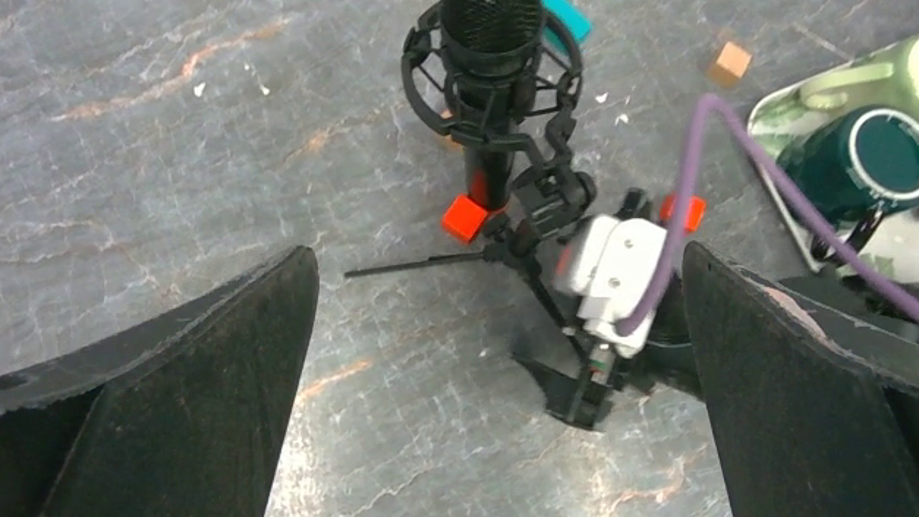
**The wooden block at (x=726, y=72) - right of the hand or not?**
Yes.

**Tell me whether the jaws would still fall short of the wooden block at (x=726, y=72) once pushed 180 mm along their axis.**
Yes.

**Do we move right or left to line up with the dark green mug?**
Easy: right.

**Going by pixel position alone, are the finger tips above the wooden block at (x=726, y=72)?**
No.

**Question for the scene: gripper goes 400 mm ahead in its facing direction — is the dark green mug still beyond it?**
No.

